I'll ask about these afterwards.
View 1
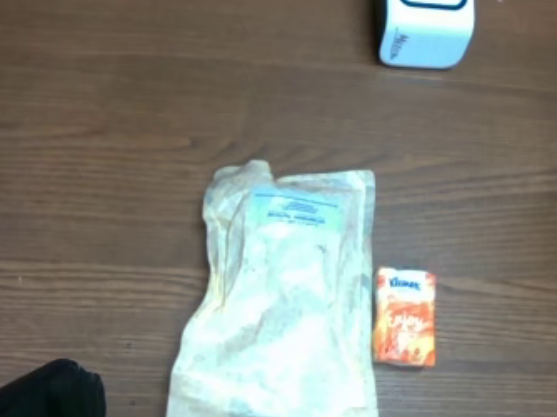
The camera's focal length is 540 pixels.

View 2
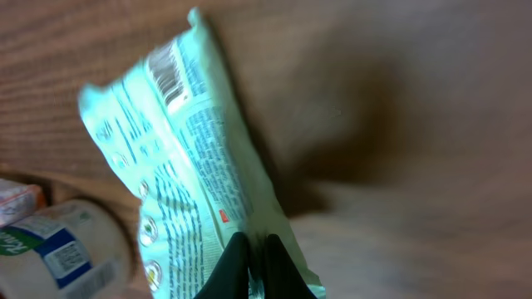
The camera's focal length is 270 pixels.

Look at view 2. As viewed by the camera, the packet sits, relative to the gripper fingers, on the left.
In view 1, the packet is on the right.
